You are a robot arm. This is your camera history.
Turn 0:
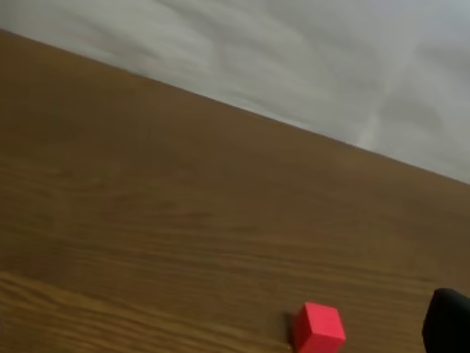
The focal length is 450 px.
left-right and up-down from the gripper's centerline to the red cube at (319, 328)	7.4 centimeters right, 17.2 centimeters down.
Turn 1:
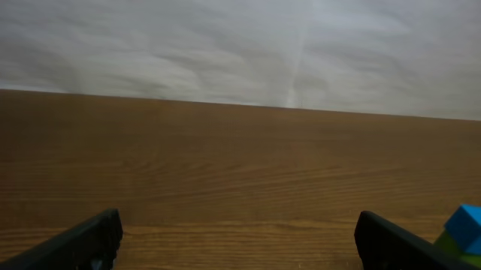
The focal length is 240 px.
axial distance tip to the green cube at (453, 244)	8.2 centimeters.
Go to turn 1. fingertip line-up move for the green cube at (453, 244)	18.9 centimeters right, 10.5 centimeters down.
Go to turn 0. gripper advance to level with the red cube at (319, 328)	15.2 centimeters.
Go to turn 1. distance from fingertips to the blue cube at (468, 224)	22.4 centimeters.
